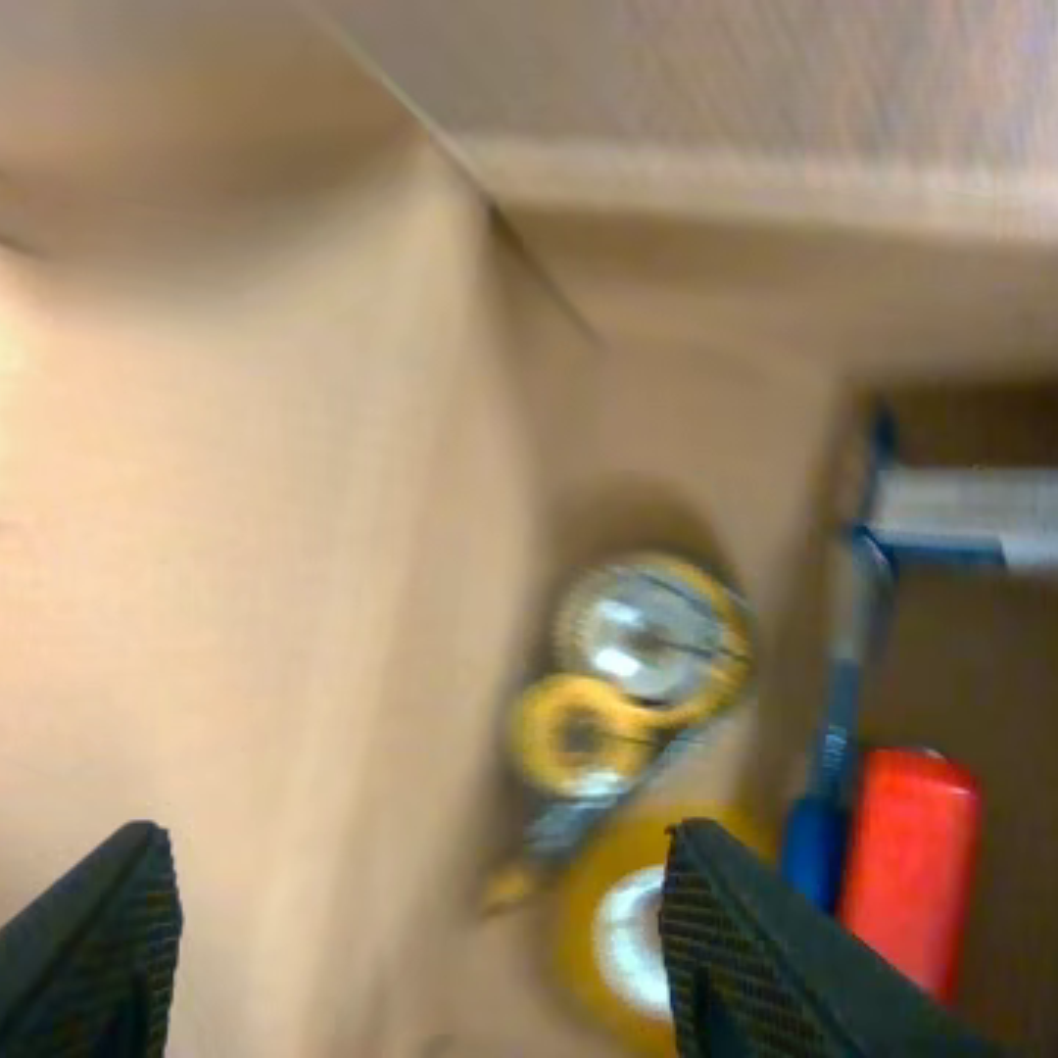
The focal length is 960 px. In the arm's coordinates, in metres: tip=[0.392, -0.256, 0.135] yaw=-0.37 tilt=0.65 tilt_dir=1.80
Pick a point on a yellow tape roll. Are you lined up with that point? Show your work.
Yellow tape roll: pixel (680, 662)
Where the gripper would land, going straight down: (658, 713)
Error right in the image ≈ 0.005 m
Error up in the image ≈ 0.012 m
Image right, in the arm's axes = (cos(yaw), sin(yaw)) = (cos(-0.37), sin(-0.37)) = (0.932, -0.362)
Image up, in the arm's axes = (-sin(yaw), cos(yaw)) = (0.362, 0.932)
Move = error right * image right + error up * image up = 0.005 * (0.932, -0.362) + 0.012 * (0.362, 0.932) = (0.009, 0.009) m
New position = tip + move = (0.392, -0.256) + (0.009, 0.009) = (0.401, -0.247) m
Distance to move = sqrt(0.009^2 + 0.009^2) = 0.013 m
Lined up (within 0.02 m)? 0.013 < 0.02, so yes
